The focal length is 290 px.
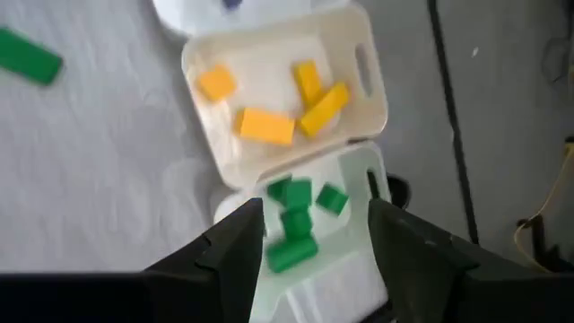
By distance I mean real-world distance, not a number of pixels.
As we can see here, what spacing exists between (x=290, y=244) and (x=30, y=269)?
0.27 metres

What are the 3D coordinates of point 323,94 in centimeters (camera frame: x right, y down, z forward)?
(4.6, -8.3, 36.3)

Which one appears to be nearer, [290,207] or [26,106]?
[26,106]

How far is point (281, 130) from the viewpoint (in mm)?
325

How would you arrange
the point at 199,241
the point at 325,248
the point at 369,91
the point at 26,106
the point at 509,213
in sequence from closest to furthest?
1. the point at 199,241
2. the point at 26,106
3. the point at 369,91
4. the point at 325,248
5. the point at 509,213

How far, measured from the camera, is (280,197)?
0.34 metres

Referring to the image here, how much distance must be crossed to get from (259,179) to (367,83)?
0.17 metres

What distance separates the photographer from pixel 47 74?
9.94 inches

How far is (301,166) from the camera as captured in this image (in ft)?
0.98

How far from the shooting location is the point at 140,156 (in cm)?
30.1

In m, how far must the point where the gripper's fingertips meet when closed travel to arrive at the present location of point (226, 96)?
0.23

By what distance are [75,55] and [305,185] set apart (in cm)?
26.3

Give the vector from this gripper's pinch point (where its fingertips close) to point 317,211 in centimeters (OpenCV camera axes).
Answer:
(3.0, 4.9, 28.1)

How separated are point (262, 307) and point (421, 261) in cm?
28.8

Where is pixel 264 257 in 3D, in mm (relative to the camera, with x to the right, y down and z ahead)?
(-28, 119, 361)

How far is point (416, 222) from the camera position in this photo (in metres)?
0.08

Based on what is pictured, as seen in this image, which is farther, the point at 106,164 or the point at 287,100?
the point at 287,100

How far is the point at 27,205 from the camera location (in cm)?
26.8

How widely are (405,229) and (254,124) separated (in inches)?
9.85

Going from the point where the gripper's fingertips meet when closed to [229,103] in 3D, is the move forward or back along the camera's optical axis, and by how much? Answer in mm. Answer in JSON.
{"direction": "forward", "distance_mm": 217}

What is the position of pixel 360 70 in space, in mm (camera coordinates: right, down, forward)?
(87, -106, 340)

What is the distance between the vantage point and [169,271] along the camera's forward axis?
56 millimetres

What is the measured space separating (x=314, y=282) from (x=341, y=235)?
7.5 cm

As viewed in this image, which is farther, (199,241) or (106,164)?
(106,164)

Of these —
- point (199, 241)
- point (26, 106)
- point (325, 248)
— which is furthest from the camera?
point (325, 248)

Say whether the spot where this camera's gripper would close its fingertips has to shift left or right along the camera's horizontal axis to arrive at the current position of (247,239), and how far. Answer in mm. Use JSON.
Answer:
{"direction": "left", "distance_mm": 21}

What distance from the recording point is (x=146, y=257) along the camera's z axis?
12.38 inches
